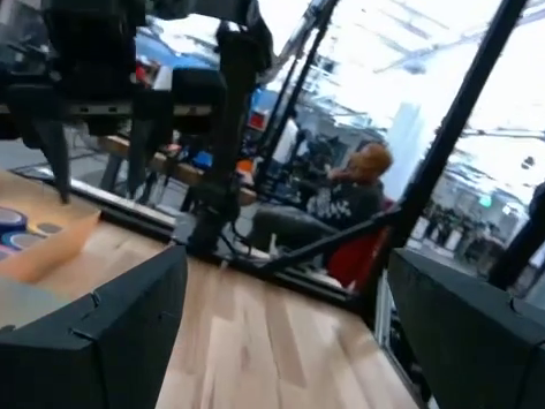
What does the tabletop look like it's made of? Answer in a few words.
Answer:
Light-coloured wood
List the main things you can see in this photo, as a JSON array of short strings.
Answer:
["gripper jaws", "tabletop", "robot arm", "box", "rolls of tape", "seated person", "red chair", "black frame"]
I need to know: is the seated person located at 348,198 over 600 cm from the camera?
Answer:
no
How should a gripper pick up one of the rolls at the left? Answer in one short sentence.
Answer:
Come down from above and grip it gently by its rim, keeping clear of the box's sides.
